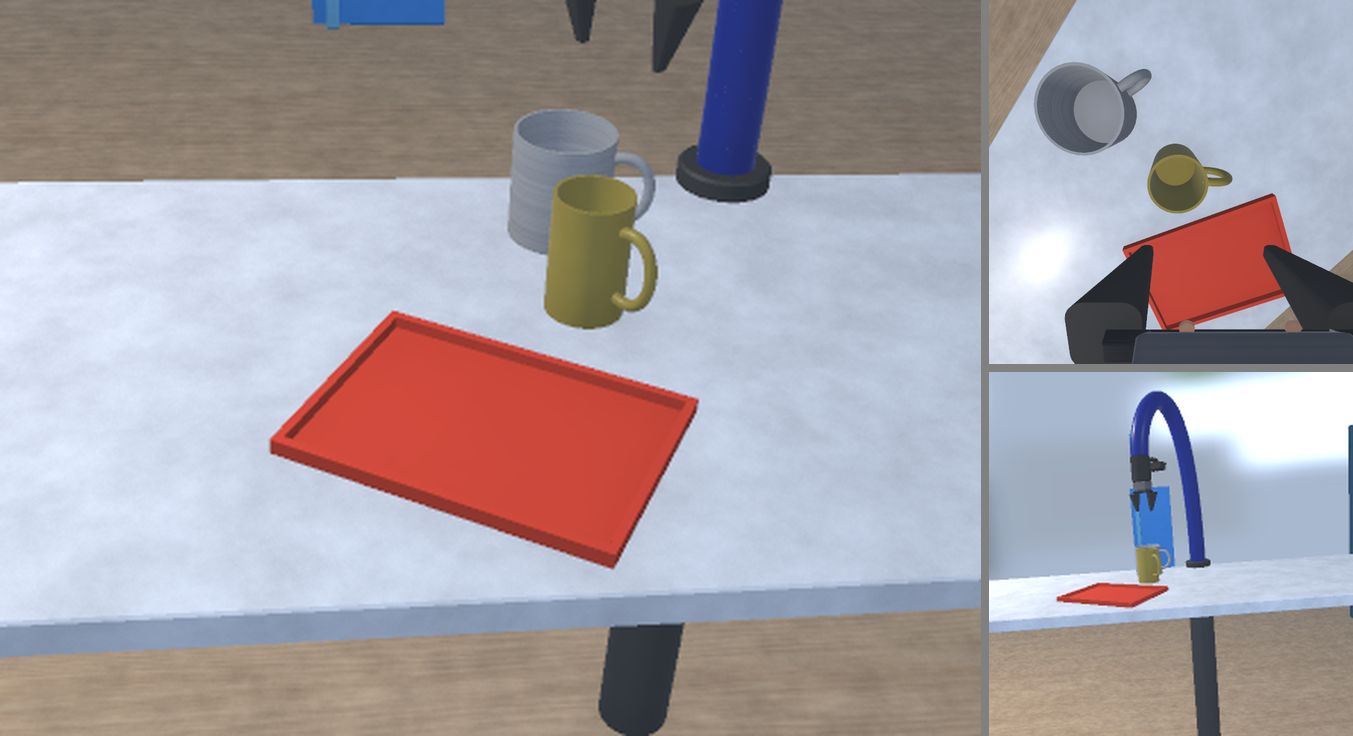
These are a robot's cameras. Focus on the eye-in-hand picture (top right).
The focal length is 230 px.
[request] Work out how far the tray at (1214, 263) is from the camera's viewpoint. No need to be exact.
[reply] 39 cm, roughly.
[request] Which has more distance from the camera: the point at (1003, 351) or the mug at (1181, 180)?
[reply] Looks like the point at (1003, 351).
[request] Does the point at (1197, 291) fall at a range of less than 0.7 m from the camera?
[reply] yes
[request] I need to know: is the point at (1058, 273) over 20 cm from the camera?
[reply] yes
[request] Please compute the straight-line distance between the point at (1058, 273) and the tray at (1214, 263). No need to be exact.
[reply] roughly 26 cm
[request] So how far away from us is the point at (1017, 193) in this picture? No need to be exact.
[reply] The point at (1017, 193) sits about 36 cm away.
